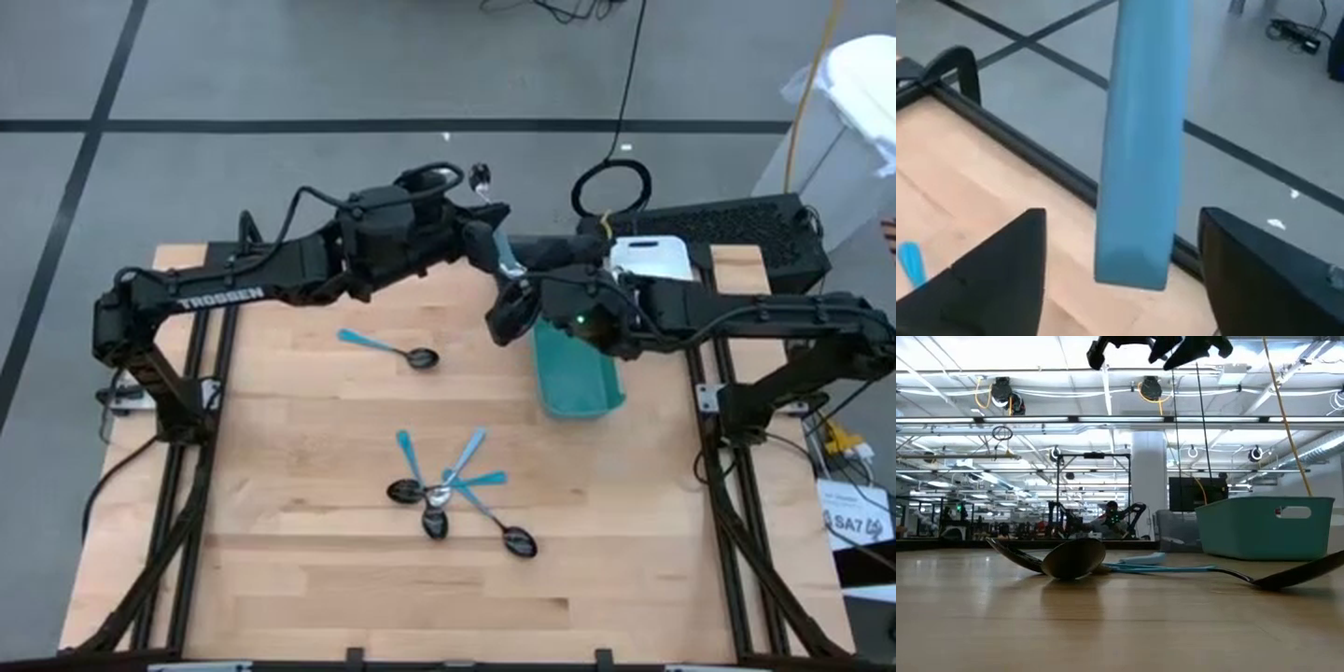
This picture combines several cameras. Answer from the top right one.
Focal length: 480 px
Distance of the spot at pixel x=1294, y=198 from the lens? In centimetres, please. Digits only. 178.1
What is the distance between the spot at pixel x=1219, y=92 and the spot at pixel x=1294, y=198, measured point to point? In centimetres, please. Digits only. 66.4
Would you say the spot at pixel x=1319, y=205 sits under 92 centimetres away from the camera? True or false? false
